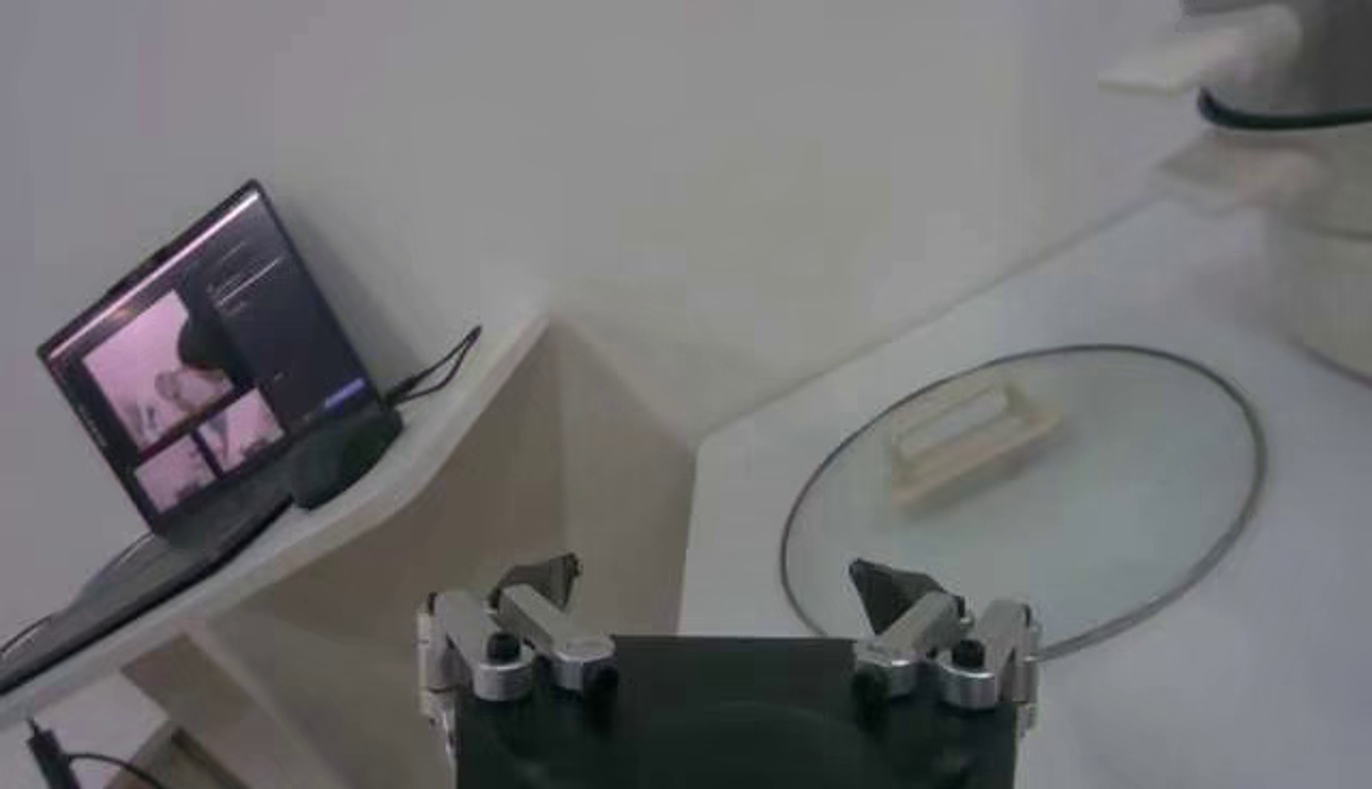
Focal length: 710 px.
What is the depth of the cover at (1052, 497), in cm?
38.7
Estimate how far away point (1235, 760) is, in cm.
25.1
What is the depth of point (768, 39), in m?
0.595
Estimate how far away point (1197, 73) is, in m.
0.288
